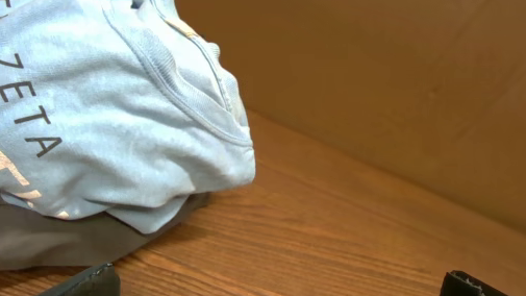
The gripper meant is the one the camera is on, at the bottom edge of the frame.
<question>How should I move, left or right, to get my gripper in line with the grey garment at (4, 238)?
1: left 2: right</question>
<answer>1</answer>
<question>How far in the gripper's pointing direction does the grey garment at (4, 238) lie beyond the fingertips?
1: 13.4 cm 2: 8.3 cm 3: 21.6 cm</question>
<answer>2</answer>
